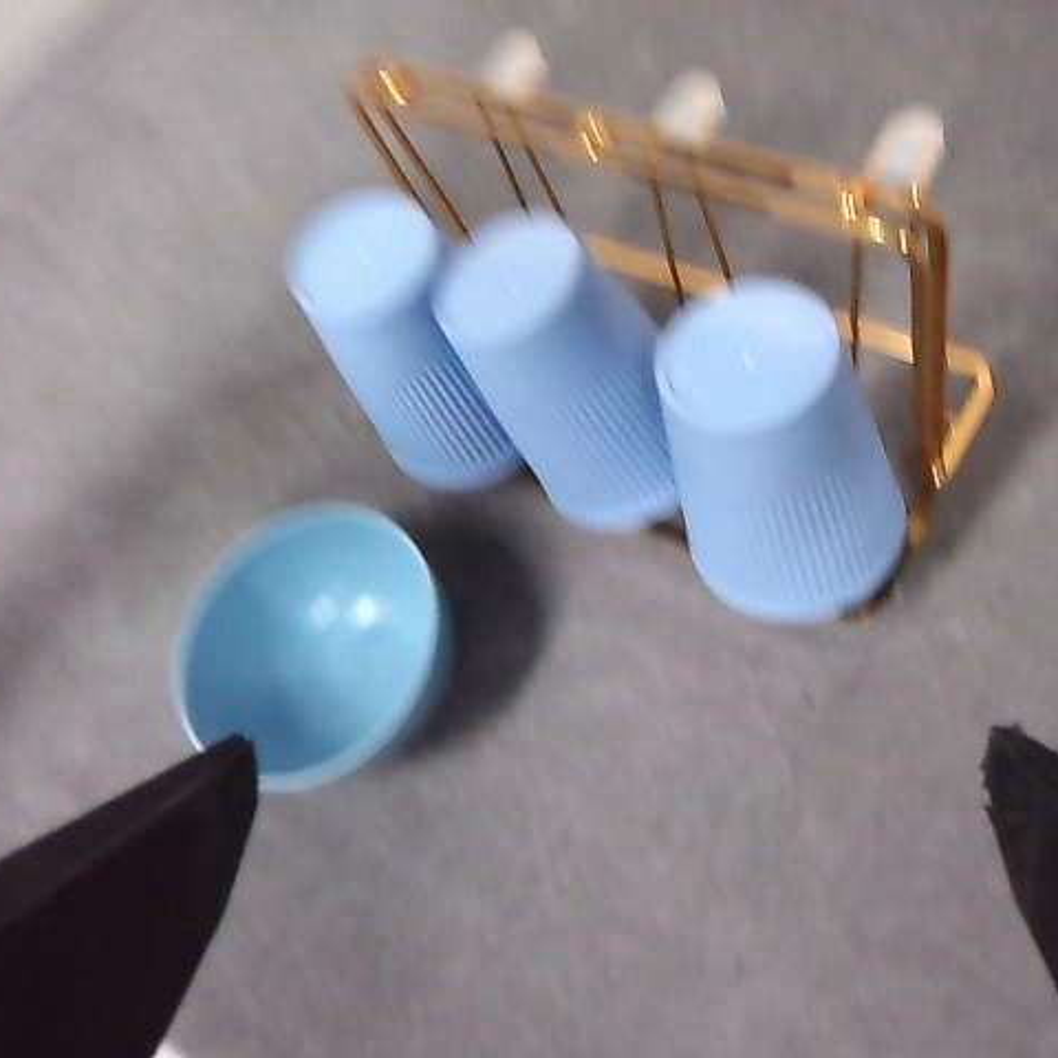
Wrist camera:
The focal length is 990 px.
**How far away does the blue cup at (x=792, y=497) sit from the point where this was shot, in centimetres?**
about 30.8 centimetres

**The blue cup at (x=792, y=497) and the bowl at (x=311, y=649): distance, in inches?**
about 10.1 inches

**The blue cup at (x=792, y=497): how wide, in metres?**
about 0.064 metres

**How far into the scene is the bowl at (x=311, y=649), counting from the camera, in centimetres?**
about 45.9 centimetres

